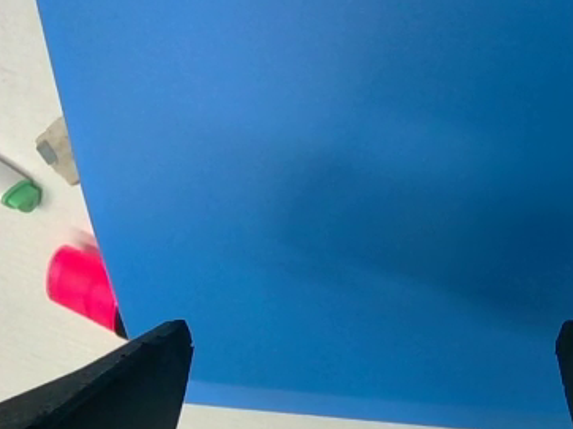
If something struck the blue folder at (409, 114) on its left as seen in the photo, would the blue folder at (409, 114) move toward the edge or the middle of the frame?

The edge

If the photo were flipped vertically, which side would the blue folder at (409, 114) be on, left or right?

Right

